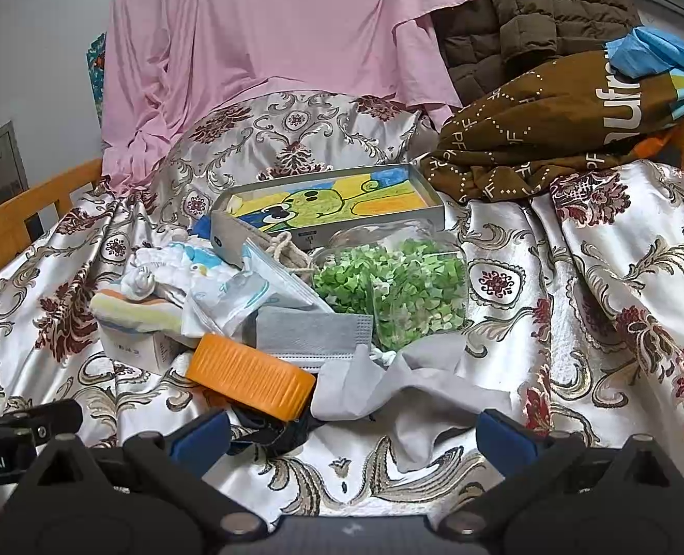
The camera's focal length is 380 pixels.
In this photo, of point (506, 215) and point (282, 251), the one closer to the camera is point (282, 251).
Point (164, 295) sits 31.7 centimeters from the camera.
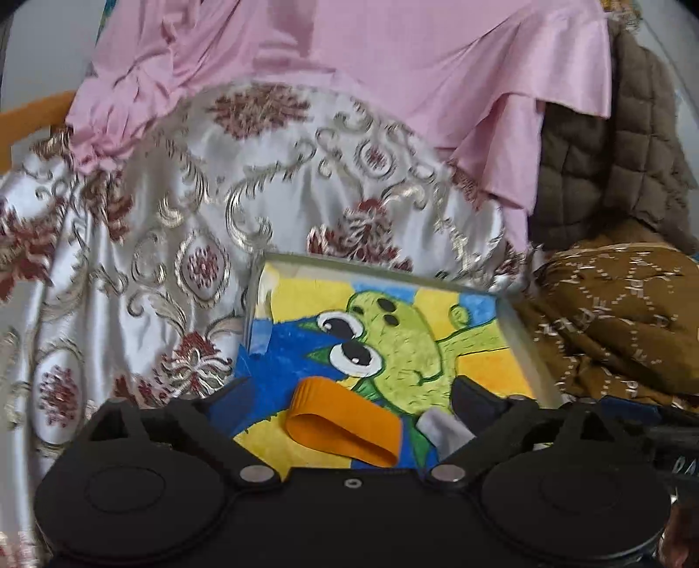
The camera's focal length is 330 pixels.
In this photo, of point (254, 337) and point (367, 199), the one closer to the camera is point (254, 337).
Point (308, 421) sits 23.5 centimeters from the camera.
